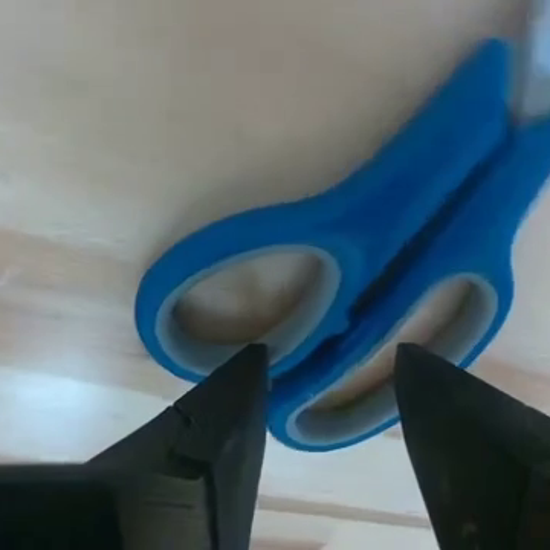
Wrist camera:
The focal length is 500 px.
* **Wrist image vertical direction from the tool axis for the blue-handled scissors at x=364, y=310:** Up
* **side offset from the gripper to the blue-handled scissors at x=364, y=310:** Right: 0.7 centimeters
